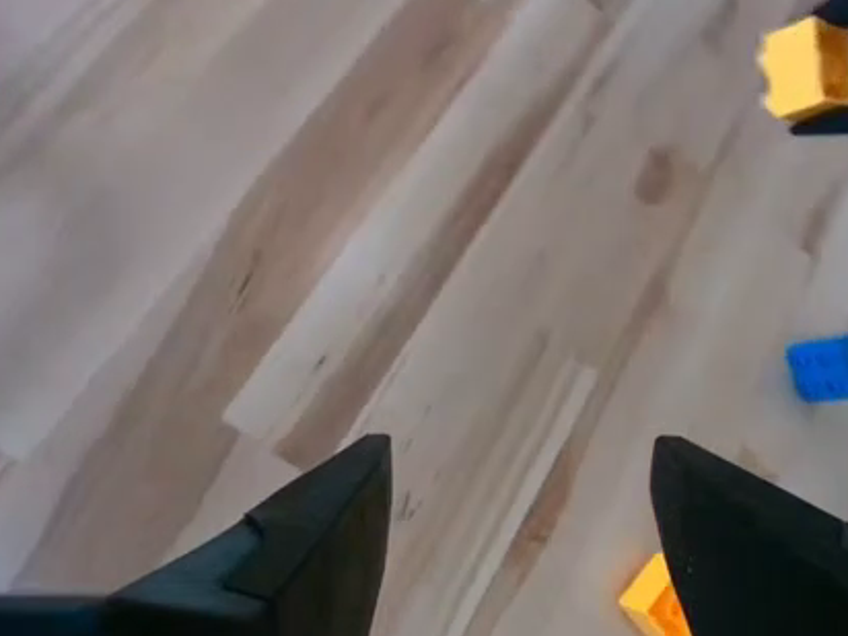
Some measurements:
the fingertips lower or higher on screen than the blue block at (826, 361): lower
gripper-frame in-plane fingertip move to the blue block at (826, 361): 176 millimetres to the right; 68 millimetres down
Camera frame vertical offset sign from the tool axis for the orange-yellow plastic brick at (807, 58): up
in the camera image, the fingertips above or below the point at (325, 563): above
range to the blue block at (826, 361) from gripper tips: 300 millimetres
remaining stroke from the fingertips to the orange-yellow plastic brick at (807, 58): 148 millimetres
